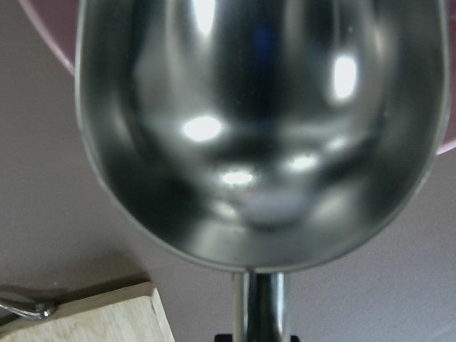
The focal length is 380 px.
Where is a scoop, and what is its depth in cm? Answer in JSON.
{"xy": [255, 115], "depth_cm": 11.4}
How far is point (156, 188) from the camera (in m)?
0.104
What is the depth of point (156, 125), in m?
0.109
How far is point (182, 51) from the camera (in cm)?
11.3
